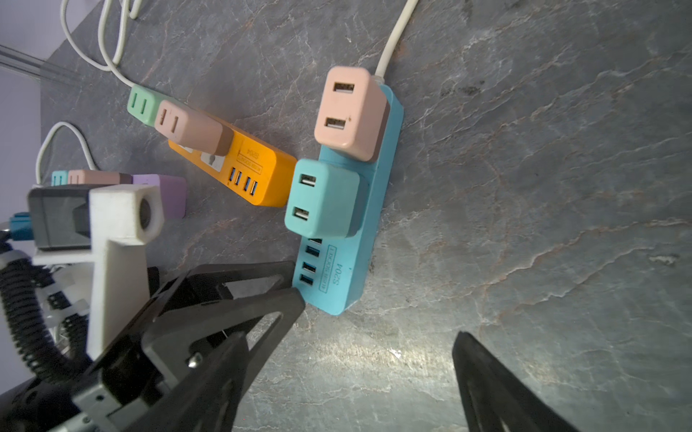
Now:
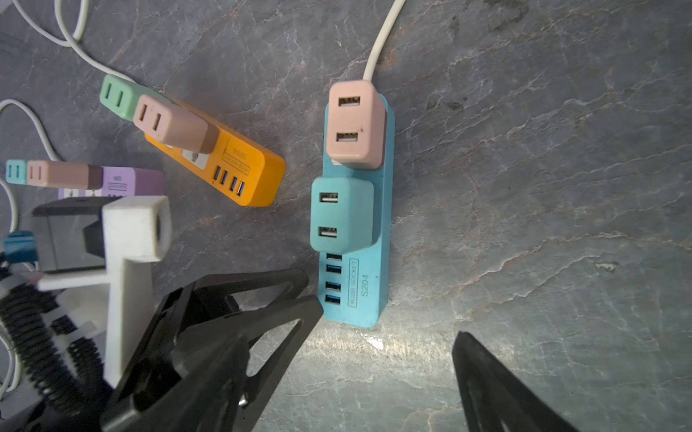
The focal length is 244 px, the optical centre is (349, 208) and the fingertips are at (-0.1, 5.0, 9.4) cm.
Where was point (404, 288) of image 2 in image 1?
[422, 289]
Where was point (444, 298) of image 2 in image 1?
[467, 299]
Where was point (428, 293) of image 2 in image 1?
[449, 294]
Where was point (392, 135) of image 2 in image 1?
[396, 125]
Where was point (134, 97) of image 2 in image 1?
[155, 103]
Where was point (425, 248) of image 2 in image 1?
[444, 244]
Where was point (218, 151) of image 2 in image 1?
[233, 152]
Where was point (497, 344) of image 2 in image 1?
[532, 352]
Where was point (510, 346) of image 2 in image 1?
[547, 354]
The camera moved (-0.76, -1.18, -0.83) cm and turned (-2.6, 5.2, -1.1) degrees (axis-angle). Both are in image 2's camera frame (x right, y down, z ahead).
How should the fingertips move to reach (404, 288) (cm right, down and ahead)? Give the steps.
In image 1: (422, 289)
Lens distortion: small
With the camera's turn undone = (422, 289) rotated by (2.6, -5.2, 1.1) degrees = (396, 276)
Shift in y = 276 − 288 = -12 px
Pixels from centre = 276 − 208 = 68 px
Depth = (focal length × move down − pixels from centre × move ahead) ÷ shift = (244 × (-1.18) − 68 × (-0.83)) ÷ (-12) = (-287.92 − (-56.44)) ÷ (-12) = -231.48 ÷ (-12) = 19.3 cm
Right of the camera ≈ 4.3 cm
Down from the camera ≈ 6.0 cm
From the fingertips = (right, down, depth) − fingertips = (4.3, 6.0, 19.3) − (-0.1, 5.0, 9.4) = (4.4, 1.0, 9.9) cm
Between the fingers? no
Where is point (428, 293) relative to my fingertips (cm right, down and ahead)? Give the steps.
In image 1: (449, 294)
Lens distortion: small
With the camera's turn undone = (449, 294) rotated by (2.6, -5.2, 1.1) degrees = (421, 281)
Shift in y = 281 − 293 = -12 px
Pixels from centre = 281 − 208 = 73 px
Depth = (focal length × move down − pixels from centre × move ahead) ÷ shift = (244 × (-1.18) − 73 × (-0.83)) ÷ (-12) = (-287.92 − (-60.59)) ÷ (-12) = -227.33 ÷ (-12) = 18.9 cm
Right of the camera ≈ 6.1 cm
Down from the camera ≈ 6.3 cm
From the fingertips = (right, down, depth) − fingertips = (6.1, 6.3, 18.9) − (-0.1, 5.0, 9.4) = (6.2, 1.3, 9.5) cm
Between the fingers? no
